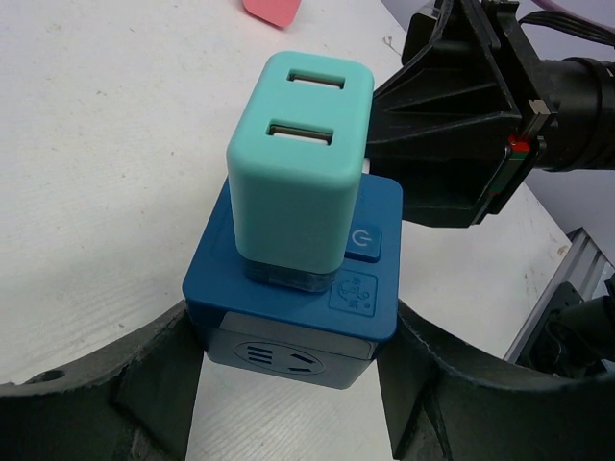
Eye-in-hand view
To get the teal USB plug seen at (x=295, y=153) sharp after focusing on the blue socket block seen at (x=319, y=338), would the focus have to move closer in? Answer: yes
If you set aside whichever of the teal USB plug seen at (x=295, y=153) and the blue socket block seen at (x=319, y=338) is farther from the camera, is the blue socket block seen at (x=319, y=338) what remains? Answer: no
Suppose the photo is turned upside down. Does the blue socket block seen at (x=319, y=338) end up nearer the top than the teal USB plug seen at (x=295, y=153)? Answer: yes
